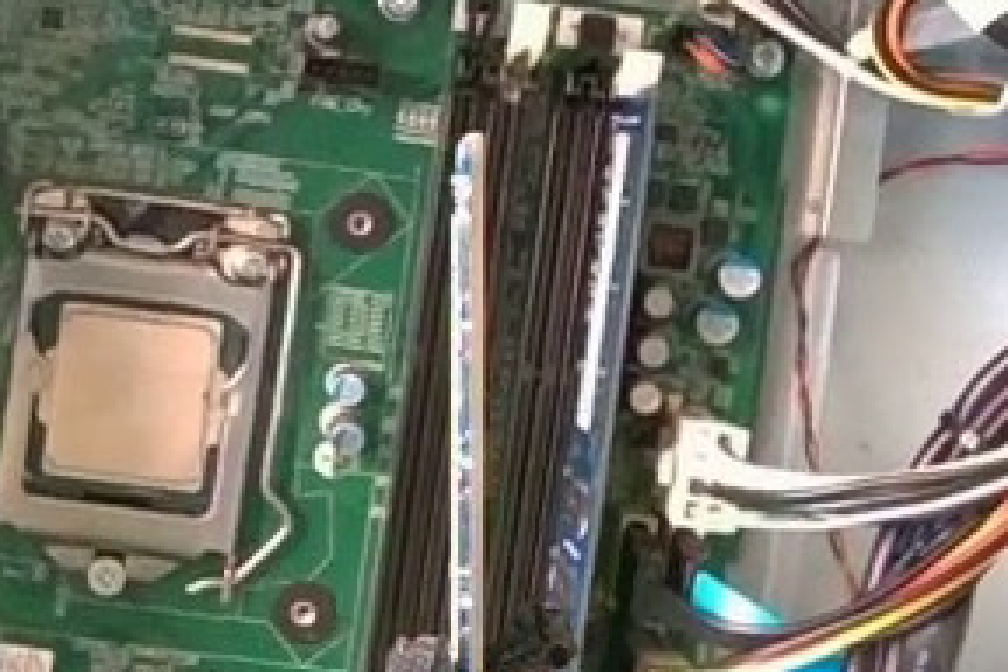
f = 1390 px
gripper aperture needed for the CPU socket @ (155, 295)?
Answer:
Something like 0.050 m.
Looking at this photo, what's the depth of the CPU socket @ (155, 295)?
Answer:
Maybe 0.262 m.
